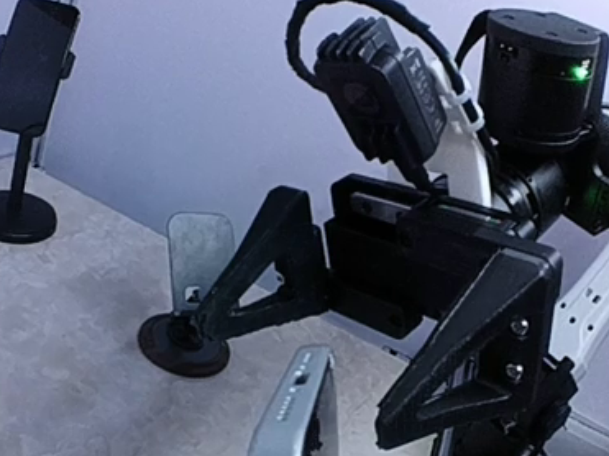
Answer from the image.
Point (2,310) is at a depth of 19.6 inches.
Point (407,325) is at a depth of 10.1 inches.
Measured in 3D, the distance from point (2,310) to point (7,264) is 3.3 inches.
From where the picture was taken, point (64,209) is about 28.3 inches away.
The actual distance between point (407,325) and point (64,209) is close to 23.3 inches.
